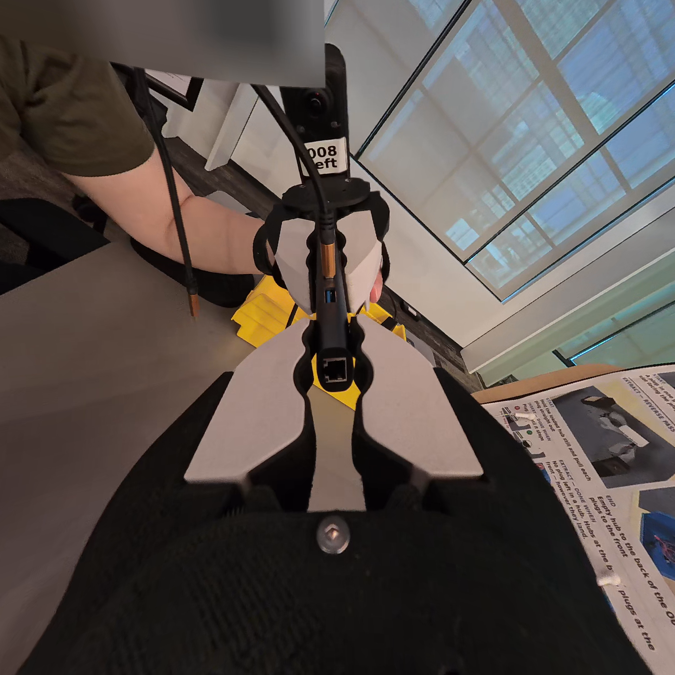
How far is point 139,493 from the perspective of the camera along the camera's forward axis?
6.0 cm

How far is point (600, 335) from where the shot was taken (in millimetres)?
3514

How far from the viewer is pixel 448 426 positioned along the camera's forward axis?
0.247ft

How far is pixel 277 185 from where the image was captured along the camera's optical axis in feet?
8.79

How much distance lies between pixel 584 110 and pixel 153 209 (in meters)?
3.35

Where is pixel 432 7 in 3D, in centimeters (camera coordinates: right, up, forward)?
(67.1, 232.0, 199.0)

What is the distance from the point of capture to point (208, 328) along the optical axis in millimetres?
412

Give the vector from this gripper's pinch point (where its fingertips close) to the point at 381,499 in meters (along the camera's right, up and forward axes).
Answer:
(0.062, -0.230, 0.246)

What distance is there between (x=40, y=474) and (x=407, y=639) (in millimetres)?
312

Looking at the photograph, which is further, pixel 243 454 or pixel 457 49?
pixel 457 49

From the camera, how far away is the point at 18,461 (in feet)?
0.72

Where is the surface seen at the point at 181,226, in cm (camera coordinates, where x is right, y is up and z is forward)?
(-19.6, 13.9, 35.4)

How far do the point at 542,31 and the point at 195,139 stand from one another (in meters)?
2.70

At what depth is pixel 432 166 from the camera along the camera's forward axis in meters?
2.57

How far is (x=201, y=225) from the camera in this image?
370 mm

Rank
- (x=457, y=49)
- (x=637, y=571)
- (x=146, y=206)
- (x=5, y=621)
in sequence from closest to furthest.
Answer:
(x=5, y=621) < (x=637, y=571) < (x=146, y=206) < (x=457, y=49)

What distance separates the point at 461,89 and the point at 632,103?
4.386 feet

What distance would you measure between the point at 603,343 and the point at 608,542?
452.9 centimetres

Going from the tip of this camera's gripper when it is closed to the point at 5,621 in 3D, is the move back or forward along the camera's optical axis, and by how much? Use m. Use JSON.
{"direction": "forward", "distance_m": 0.031}

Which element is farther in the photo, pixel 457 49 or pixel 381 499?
pixel 457 49

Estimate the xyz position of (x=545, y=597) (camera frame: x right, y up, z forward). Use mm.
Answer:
(32, -40, 43)

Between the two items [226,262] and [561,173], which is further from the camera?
[561,173]

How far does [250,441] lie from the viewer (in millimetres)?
72

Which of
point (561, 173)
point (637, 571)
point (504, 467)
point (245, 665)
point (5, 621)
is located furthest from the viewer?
point (561, 173)

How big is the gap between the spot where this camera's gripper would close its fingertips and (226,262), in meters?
0.29

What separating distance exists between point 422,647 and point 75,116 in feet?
1.43

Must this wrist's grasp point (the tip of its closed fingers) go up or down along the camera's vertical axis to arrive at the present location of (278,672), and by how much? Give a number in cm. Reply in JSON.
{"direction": "down", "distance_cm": 5.1}
